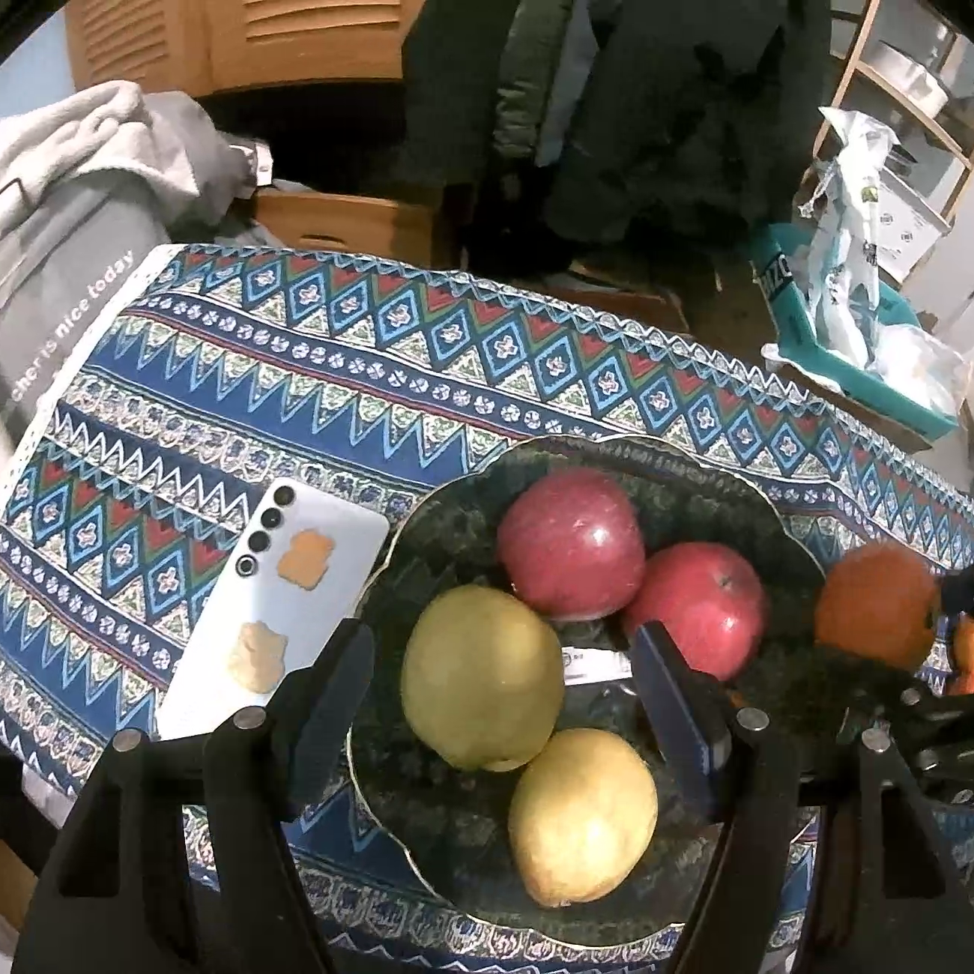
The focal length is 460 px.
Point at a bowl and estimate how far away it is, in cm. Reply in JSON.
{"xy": [441, 813], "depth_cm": 17.7}
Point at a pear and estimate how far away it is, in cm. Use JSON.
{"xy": [483, 671], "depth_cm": 16.3}
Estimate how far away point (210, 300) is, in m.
0.249
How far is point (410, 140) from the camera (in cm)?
38.6
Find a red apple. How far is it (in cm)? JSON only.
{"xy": [570, 542], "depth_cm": 18.1}
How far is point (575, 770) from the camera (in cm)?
15.3
